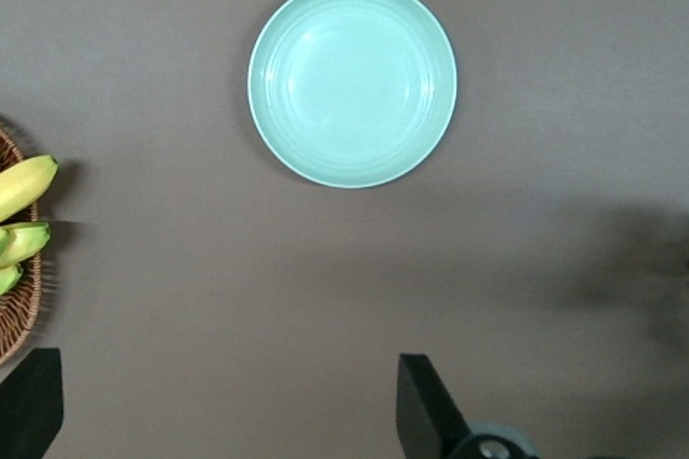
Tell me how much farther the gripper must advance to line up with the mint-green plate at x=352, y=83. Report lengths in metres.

0.409 metres

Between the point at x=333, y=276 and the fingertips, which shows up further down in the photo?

the fingertips

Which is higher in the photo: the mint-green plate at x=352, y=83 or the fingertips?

the mint-green plate at x=352, y=83

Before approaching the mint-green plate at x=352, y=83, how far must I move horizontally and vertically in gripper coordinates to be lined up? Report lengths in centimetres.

9.4 centimetres to the right, 11.2 centimetres up

